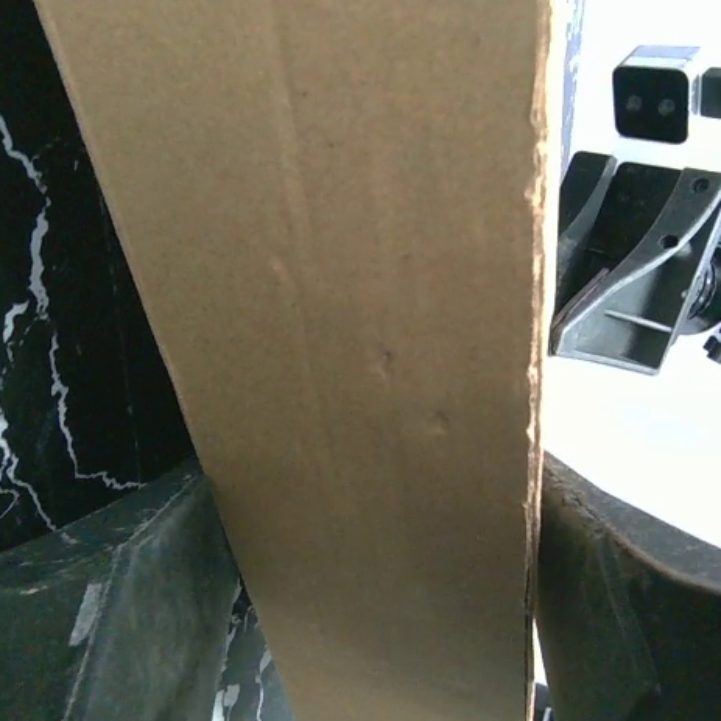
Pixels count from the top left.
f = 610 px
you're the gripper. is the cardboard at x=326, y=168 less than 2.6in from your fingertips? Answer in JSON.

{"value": false}

